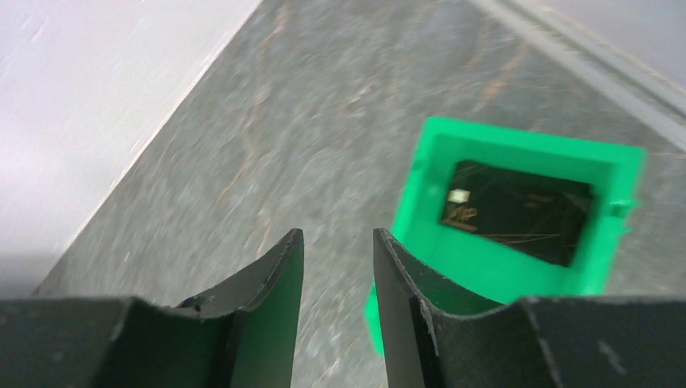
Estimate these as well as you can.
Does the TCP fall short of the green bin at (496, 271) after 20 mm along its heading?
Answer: yes
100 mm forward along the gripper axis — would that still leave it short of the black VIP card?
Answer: no
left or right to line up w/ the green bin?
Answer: right
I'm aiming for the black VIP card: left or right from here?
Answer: right
